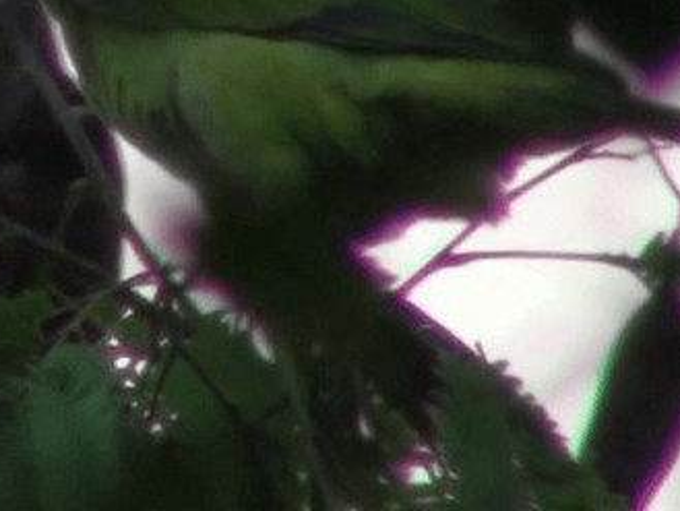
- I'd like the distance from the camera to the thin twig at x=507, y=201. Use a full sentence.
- The thin twig at x=507, y=201 lies at roughly 0.643 m from the camera.
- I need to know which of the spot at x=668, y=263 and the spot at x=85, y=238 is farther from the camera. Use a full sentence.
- Between the spot at x=85, y=238 and the spot at x=668, y=263, the one that lies farther from the camera is the spot at x=85, y=238.
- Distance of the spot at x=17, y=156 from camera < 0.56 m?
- No.
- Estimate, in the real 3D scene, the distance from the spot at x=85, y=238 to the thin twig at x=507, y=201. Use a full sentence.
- A string stretched from the spot at x=85, y=238 to the thin twig at x=507, y=201 would measure 0.320 m.
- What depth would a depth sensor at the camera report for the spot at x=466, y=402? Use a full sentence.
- The camera sees the spot at x=466, y=402 at a depth of 0.744 m.
